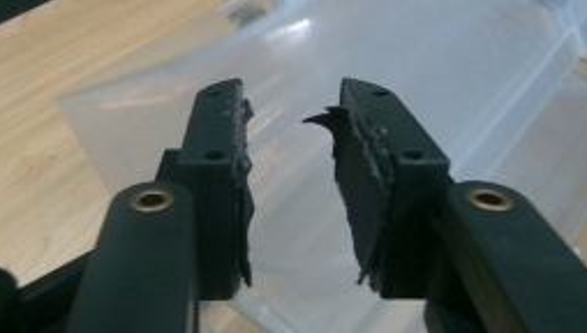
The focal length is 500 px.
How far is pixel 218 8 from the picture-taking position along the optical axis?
0.54 m

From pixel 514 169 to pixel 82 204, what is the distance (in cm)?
37.5

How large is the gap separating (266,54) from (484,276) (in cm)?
11.3

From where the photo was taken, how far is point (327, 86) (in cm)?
17.1

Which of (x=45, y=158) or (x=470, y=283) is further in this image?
(x=45, y=158)

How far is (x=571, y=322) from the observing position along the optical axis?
0.06m

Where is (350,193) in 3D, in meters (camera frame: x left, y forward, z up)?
(-0.012, 0.108, -0.005)

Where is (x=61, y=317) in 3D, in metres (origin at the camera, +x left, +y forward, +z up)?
(0.032, 0.068, -0.021)

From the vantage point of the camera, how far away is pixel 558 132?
50.3cm

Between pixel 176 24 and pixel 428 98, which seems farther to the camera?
pixel 176 24

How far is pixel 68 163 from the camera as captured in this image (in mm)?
408

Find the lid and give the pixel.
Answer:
(463, 47)

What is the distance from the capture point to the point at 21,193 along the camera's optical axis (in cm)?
38.7

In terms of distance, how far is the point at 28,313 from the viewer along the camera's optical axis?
0.06m

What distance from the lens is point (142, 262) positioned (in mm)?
63

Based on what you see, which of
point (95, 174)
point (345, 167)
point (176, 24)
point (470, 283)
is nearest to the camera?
point (470, 283)

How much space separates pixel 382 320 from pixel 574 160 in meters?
0.26
